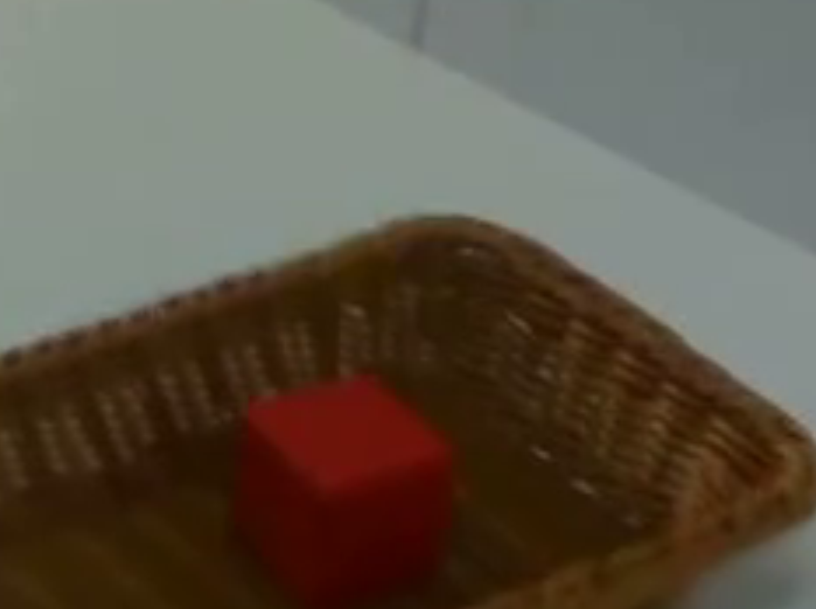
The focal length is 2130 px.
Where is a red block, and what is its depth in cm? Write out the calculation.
Pixel: (344, 498)
Opposite edges: (321, 385), (370, 597)
Size in the image = √((370 - 321)² + (597 - 385)²) = 218 px
True size ≈ 6.8 cm
Distance from the camera = focal length × true size / size in the image = 2130 × 6.8 / 218 = 66.4 cm
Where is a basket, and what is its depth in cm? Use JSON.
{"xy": [12, 516], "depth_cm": 68.9}
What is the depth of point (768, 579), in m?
0.71
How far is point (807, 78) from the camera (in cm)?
85.0
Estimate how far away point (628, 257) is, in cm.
87.4
